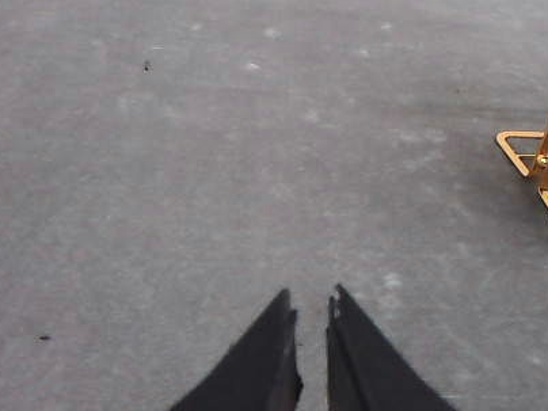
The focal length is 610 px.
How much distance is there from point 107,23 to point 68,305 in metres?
0.308

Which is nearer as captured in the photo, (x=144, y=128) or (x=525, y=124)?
(x=144, y=128)

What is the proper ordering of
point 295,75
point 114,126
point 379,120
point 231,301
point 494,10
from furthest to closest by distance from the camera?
point 494,10 → point 295,75 → point 379,120 → point 114,126 → point 231,301

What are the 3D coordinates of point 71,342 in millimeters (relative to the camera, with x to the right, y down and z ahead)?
(-79, 53, 254)

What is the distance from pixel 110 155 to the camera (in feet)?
1.172

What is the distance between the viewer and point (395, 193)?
0.353 meters

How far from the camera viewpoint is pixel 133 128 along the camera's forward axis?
383 mm

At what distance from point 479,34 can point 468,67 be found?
0.278 feet

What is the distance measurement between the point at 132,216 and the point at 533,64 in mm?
385

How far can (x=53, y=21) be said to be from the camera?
49.9 centimetres

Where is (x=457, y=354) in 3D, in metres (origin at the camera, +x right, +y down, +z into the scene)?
(0.078, 0.063, 0.264)

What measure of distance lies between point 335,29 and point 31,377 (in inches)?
15.90

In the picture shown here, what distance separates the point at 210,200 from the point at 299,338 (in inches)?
3.98

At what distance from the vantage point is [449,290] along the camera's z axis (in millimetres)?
293

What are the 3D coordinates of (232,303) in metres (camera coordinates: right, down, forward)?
(-0.018, 0.043, 0.276)

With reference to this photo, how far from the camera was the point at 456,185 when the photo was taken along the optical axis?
1.195 ft

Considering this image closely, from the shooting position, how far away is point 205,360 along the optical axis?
25.1cm

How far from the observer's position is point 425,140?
40.3cm

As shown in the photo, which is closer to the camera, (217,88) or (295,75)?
(217,88)

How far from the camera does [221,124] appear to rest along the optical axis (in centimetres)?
39.5

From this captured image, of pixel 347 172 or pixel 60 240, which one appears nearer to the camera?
pixel 60 240

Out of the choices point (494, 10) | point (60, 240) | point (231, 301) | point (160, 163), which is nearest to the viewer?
point (231, 301)

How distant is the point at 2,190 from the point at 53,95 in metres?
0.102
